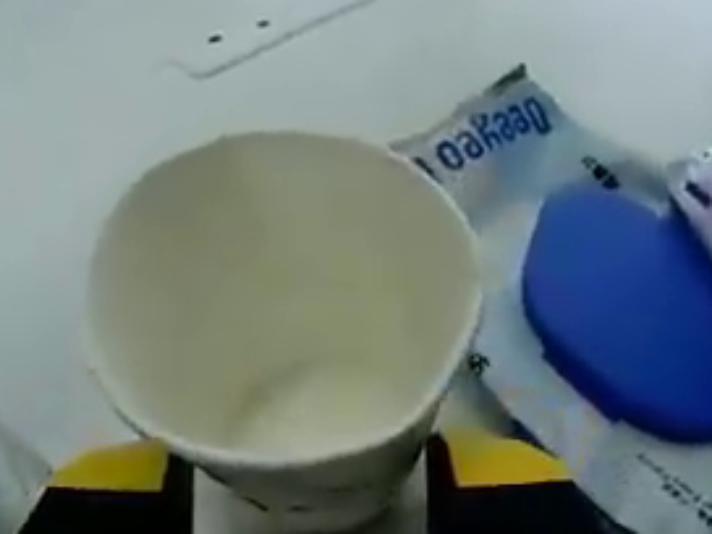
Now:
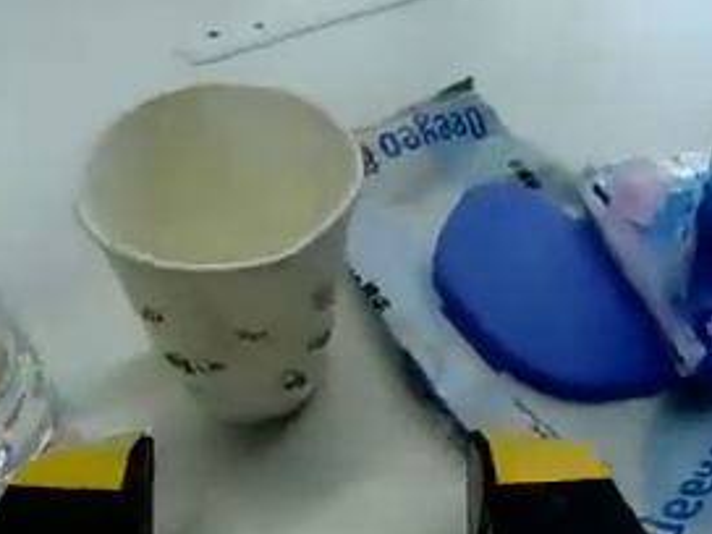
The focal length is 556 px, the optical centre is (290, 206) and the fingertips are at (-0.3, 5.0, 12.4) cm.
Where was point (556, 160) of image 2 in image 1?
[633, 153]
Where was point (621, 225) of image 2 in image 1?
out of view
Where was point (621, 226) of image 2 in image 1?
out of view
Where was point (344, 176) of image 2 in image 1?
[452, 243]
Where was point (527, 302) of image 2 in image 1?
[630, 331]
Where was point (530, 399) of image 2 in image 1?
[652, 450]
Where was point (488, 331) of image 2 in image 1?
[596, 373]
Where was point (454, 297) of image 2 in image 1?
[553, 338]
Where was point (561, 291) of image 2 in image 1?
[662, 312]
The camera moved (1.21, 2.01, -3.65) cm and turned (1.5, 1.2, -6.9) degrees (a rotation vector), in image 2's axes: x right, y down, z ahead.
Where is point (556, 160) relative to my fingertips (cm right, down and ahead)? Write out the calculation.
Match in image 1: (633, 153)
Lens distortion: too large to triangulate
Depth by eye ≈ 23.3 cm
Right of the camera ≈ 12.1 cm
Down from the camera ≈ -2.1 cm
Offset = (right, down, depth) - fingertips = (12.1, -2.1, 23.3) - (-0.3, 5.0, 12.4) = (12.4, -7.1, 10.9) cm
Between the fingers? no
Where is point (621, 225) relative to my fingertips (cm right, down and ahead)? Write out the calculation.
Match in image 1: out of view, so can't triangulate
Depth by eye ≈ 17.5 cm
Right of the camera ≈ 11.9 cm
Down from the camera ≈ 0.7 cm
Offset = (right, down, depth) - fingertips = (11.9, 0.7, 17.5) - (-0.3, 5.0, 12.4) = (12.2, -4.3, 5.1) cm
Between the fingers? no
